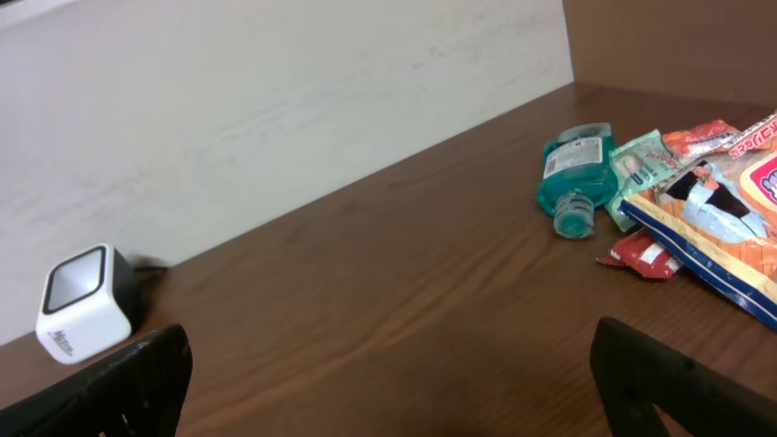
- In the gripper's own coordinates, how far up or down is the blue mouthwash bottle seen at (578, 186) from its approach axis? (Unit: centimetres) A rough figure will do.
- 6cm down.
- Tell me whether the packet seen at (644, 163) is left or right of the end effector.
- Right.
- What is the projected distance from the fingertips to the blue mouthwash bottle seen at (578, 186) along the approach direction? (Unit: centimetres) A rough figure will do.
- 28cm.
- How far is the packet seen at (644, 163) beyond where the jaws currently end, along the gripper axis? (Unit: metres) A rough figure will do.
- 0.28m.
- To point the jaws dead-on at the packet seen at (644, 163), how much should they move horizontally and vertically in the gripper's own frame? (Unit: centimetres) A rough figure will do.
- 24cm to the right and 3cm down.
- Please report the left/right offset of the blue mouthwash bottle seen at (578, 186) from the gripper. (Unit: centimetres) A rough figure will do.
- 18cm to the right.
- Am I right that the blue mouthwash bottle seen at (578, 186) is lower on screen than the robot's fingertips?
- No.
